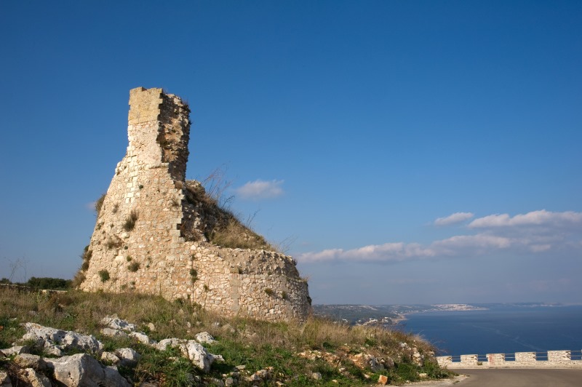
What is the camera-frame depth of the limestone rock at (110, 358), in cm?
825.0
